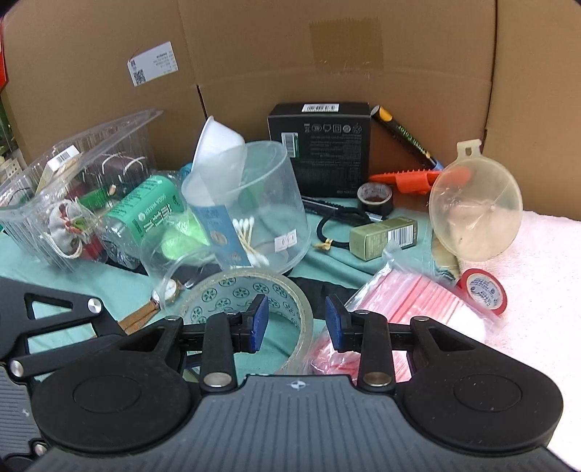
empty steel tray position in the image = Not visible.
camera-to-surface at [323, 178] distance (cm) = 28
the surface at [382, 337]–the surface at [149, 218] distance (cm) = 24
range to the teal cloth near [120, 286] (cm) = 23
